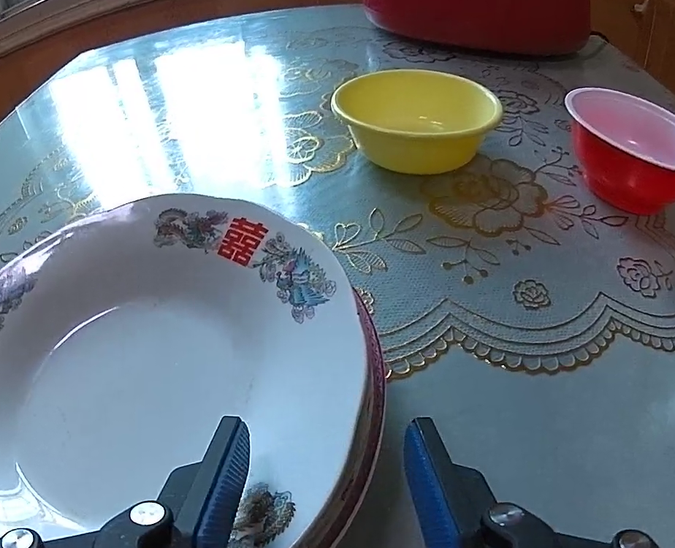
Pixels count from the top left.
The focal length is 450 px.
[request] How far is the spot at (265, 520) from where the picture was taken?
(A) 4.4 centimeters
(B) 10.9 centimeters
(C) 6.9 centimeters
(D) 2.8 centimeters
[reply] (B)
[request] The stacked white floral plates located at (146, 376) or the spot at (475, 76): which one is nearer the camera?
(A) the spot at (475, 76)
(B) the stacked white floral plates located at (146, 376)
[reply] (B)
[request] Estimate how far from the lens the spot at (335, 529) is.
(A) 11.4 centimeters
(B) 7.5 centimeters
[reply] (A)
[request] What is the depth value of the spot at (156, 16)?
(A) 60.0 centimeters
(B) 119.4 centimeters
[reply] (B)
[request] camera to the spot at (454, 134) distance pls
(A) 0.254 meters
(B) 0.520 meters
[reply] (A)
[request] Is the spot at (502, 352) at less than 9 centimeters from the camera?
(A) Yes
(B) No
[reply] (B)
